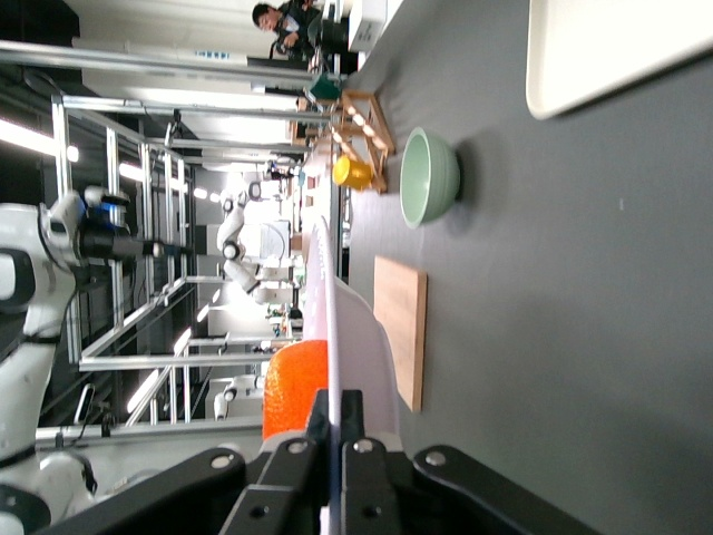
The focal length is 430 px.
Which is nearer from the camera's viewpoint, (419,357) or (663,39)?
(663,39)

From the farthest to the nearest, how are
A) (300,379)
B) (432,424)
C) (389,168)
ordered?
(389,168), (432,424), (300,379)

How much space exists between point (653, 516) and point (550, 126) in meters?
0.314

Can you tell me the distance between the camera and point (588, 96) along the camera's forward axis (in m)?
0.332

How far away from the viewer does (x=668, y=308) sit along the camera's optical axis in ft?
0.887

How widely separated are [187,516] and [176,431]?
1.524 metres

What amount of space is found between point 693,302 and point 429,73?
22.71 inches

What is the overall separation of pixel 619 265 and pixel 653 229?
3.7cm

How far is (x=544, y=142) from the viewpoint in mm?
402

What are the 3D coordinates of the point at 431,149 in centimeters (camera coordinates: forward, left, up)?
(56.3, -9.4, 15.6)

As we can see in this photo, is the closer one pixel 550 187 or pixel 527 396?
pixel 550 187

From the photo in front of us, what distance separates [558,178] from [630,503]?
0.844ft

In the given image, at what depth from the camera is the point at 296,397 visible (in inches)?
7.97

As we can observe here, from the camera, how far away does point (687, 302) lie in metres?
0.258

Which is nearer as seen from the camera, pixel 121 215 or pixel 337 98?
pixel 121 215

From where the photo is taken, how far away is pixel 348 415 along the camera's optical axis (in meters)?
0.141

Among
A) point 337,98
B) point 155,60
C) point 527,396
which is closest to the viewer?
point 527,396

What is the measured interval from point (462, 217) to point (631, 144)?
0.930ft

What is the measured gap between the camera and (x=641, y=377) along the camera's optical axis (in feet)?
0.952

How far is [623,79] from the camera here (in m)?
0.296

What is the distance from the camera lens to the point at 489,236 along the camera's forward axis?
0.504 meters

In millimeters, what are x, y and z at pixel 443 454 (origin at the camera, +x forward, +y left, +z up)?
(111, -22, -48)

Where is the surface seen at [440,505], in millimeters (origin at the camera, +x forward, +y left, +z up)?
(104, -20, -57)
